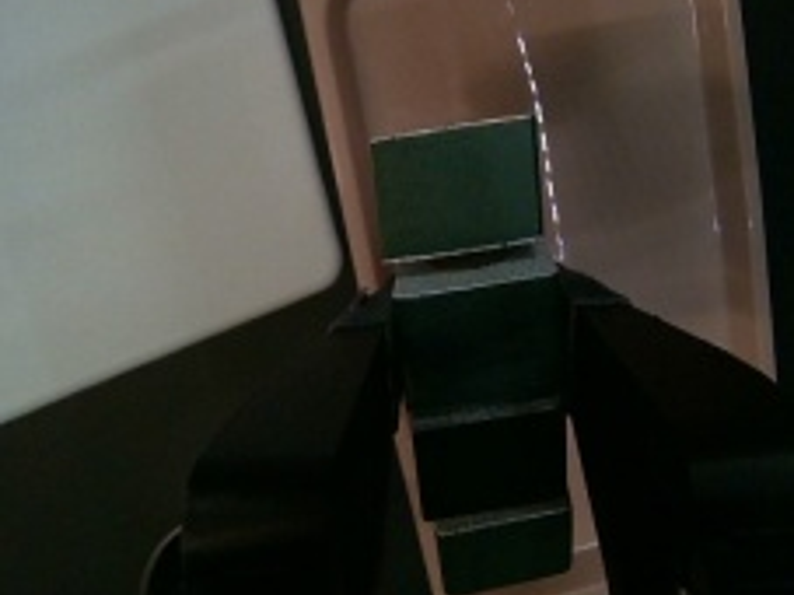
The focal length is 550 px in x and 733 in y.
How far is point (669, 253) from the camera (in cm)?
21.6
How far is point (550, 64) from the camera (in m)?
0.201
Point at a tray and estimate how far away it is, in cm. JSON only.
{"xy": [655, 33], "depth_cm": 20.3}
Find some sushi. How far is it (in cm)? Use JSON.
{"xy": [466, 197], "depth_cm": 11.7}
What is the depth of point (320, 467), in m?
0.073
